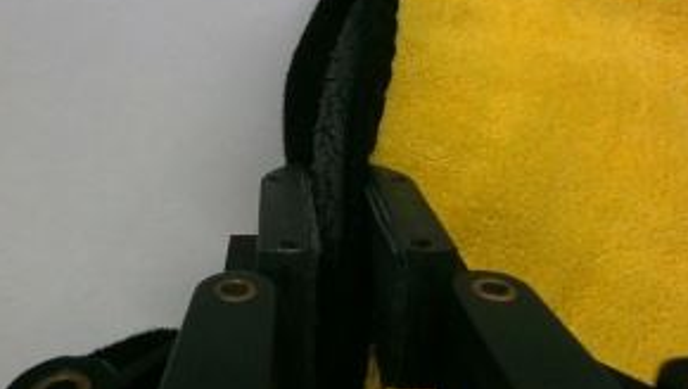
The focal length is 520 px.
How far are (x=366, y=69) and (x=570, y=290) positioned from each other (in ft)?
0.26

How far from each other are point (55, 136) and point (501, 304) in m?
0.15

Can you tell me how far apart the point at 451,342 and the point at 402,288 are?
10 millimetres

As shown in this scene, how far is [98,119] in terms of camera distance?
168 mm

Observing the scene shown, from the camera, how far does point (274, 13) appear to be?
0.636 feet

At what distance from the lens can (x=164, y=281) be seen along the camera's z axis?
148mm

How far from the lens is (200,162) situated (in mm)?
165

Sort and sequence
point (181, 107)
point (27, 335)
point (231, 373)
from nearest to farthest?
point (231, 373), point (27, 335), point (181, 107)

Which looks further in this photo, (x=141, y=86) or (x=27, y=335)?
(x=141, y=86)

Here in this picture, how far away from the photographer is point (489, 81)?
17.1 cm

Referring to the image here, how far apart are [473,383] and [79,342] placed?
0.388 ft

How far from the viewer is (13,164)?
0.521 ft

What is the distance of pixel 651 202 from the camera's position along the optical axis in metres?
0.15

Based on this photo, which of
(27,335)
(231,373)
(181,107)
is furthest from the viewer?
(181,107)

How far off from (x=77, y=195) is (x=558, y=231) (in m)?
0.14

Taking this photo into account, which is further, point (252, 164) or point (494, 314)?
point (252, 164)

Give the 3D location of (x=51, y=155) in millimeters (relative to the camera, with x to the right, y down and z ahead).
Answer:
(-98, -13, 161)

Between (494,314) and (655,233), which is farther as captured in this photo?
(655,233)

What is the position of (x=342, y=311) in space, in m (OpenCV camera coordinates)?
(0.000, 0.020, 0.090)

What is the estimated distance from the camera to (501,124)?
16.6cm

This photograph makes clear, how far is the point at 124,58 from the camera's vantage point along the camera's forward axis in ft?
0.59

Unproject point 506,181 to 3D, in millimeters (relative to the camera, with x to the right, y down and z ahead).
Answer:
(47, -4, 157)

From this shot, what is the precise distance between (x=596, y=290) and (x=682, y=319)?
0.02m
